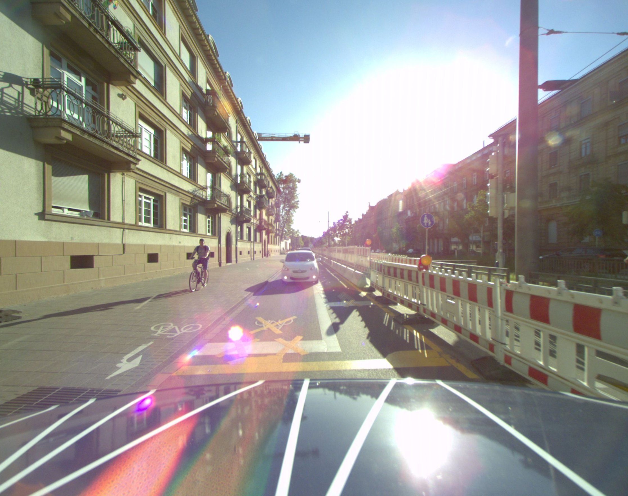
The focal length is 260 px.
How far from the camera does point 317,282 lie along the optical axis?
12298 millimetres

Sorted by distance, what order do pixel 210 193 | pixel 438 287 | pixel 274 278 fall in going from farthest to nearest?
pixel 210 193 → pixel 274 278 → pixel 438 287

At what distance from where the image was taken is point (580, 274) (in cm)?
1251

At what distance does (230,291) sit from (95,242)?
467 centimetres

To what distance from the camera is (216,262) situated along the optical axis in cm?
1940

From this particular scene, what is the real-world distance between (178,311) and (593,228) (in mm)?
31150

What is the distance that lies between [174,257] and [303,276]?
7.36m

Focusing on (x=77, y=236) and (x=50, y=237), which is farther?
(x=77, y=236)

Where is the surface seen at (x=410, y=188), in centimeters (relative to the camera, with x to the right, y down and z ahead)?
(2762, -1716, 7526)

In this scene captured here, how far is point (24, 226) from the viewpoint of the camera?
6240 mm

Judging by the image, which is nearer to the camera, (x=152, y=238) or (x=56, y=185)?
(x=56, y=185)

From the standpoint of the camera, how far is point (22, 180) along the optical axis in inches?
244

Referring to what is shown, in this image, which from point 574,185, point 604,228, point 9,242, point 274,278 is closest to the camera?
point 9,242

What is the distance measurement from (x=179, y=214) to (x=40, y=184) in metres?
7.19

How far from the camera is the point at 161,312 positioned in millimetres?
6370

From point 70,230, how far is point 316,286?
8.57 meters

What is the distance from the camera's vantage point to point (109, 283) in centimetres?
891

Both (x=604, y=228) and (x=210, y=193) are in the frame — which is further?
(x=604, y=228)

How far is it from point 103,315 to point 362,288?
7.74 m

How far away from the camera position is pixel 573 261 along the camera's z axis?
13032 mm

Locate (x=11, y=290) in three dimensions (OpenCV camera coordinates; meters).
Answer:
(-7.26, 1.02, 5.93)

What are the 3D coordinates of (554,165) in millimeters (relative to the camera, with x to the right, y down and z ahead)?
(29386, -10039, 32384)

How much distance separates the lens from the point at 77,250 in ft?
25.2
